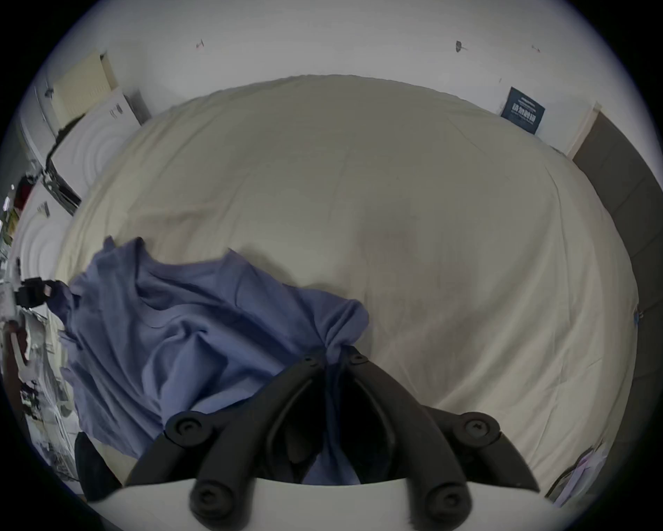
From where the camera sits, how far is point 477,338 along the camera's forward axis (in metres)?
0.11

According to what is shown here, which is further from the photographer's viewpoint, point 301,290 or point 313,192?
point 313,192

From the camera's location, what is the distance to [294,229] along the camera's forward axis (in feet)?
0.52

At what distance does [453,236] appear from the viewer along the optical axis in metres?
0.15

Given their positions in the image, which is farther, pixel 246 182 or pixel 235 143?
pixel 235 143

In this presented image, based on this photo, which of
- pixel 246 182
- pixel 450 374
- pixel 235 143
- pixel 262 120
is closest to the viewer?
pixel 450 374

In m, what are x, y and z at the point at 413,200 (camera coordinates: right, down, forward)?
(0.075, -0.060, 0.167)

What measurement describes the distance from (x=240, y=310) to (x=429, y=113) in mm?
419

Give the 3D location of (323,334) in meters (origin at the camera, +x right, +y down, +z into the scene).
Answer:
(-0.005, 0.043, 0.120)

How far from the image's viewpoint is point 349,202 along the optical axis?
0.17m

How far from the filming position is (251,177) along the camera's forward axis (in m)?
0.19

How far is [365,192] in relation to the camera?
6.78 inches

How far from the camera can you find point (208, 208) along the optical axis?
0.18 metres

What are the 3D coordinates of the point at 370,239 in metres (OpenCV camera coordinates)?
(0.031, -0.020, 0.151)

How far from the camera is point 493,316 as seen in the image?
11.9 cm

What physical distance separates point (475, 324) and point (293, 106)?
41.0 centimetres

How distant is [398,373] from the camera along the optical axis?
11.1 cm

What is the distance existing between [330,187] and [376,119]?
175mm

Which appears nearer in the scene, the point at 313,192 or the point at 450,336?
the point at 450,336

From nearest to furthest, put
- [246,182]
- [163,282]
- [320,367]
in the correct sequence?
1. [320,367]
2. [163,282]
3. [246,182]

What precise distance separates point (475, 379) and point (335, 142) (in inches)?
10.80

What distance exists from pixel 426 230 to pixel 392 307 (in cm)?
7.4

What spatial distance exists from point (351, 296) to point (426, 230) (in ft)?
0.28
